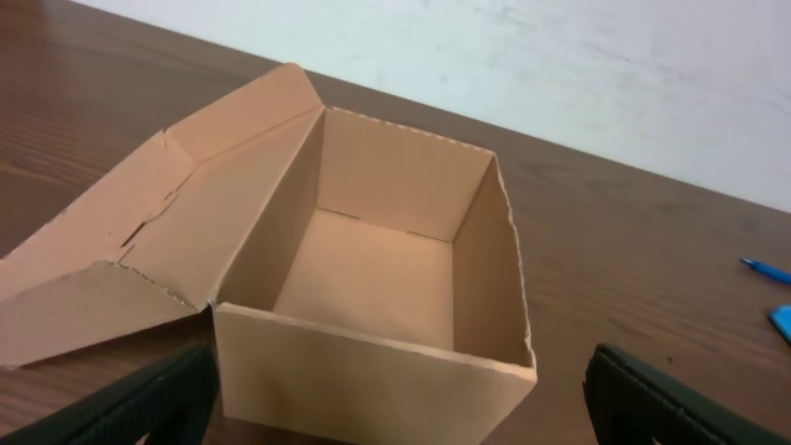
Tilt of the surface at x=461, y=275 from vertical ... 0°
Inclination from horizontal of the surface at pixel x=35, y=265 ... 45°
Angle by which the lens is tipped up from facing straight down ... 51°
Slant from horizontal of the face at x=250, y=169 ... 41°
